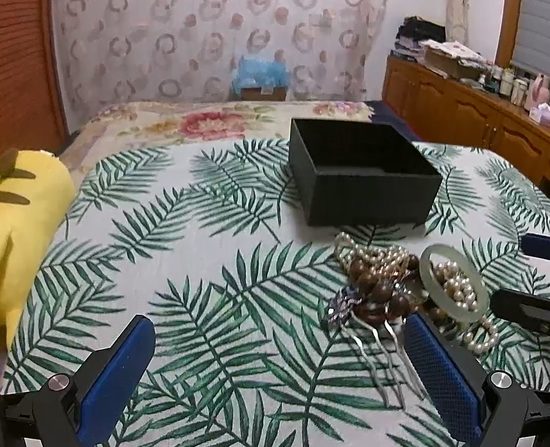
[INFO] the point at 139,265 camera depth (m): 0.235
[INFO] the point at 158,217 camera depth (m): 0.282
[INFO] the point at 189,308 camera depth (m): 0.207
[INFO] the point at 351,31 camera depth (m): 1.860
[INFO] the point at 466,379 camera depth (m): 0.066
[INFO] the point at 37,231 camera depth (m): 0.440
